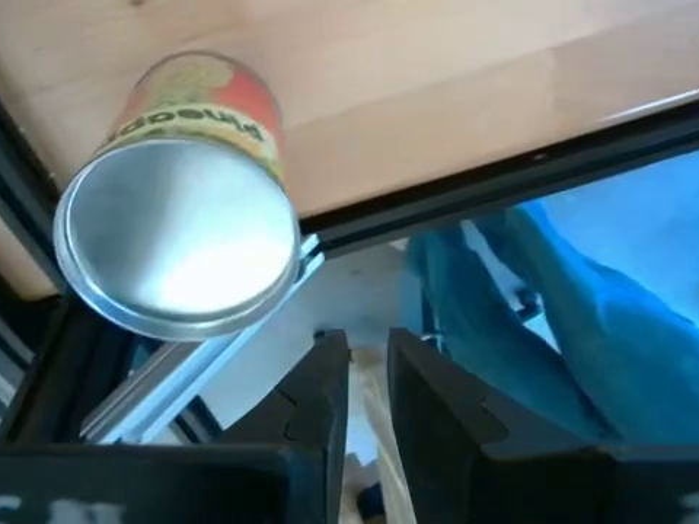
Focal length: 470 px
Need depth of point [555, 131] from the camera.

around 246 mm

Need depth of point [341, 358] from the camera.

around 86 mm

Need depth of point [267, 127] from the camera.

around 159 mm

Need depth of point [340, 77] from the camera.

around 211 mm

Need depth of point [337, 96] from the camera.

around 216 mm

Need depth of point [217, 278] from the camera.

around 142 mm

